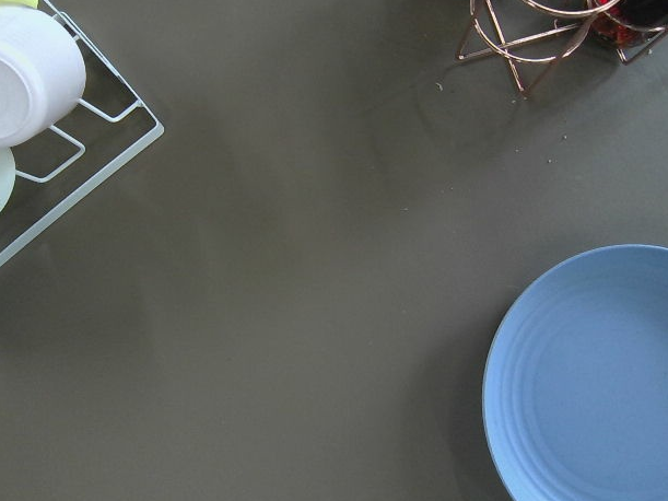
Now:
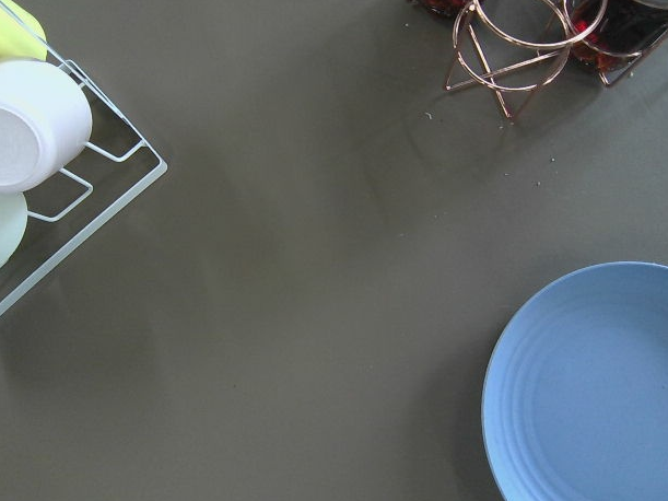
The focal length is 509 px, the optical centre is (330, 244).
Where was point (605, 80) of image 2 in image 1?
[622, 56]
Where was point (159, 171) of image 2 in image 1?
[155, 133]
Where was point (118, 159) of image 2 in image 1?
[112, 119]
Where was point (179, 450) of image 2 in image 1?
[171, 422]
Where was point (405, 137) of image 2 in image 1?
[413, 108]
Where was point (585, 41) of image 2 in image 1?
[607, 12]
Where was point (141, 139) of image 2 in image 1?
[137, 99]
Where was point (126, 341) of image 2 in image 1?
[117, 310]
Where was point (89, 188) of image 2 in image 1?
[81, 149]
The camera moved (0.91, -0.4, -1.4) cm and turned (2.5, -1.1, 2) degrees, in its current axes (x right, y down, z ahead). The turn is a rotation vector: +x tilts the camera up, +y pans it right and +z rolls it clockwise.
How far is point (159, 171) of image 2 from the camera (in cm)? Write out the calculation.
Same point in image 1: (155, 133)
Lens distortion: small
With the camera's turn undone = (155, 133) rotated by (-2.5, 1.1, -2) degrees = (164, 163)
Disparity in y = 163 - 171 = -8 px, too small to triangulate
Depth ~ 42.7 cm
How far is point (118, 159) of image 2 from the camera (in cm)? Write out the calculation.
Same point in image 1: (112, 119)
Lens distortion: small
With the camera's turn undone = (112, 119) rotated by (-2.5, 1.1, -2) degrees = (122, 151)
Disparity in y = 151 - 159 = -8 px, too small to triangulate
Depth ~ 41.7 cm
